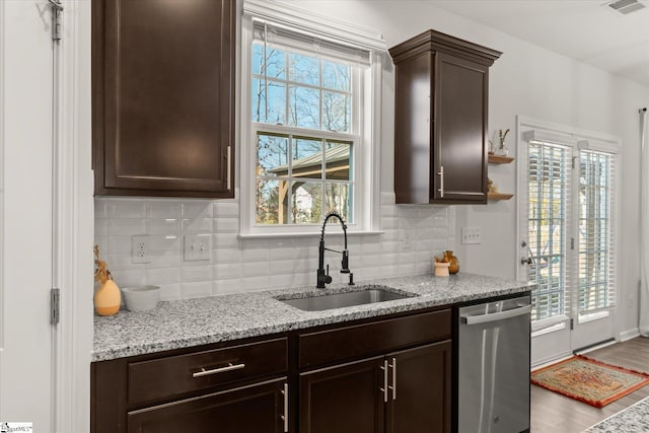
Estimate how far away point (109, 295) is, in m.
1.854
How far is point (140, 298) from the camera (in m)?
1.951
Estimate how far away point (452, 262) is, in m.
3.090
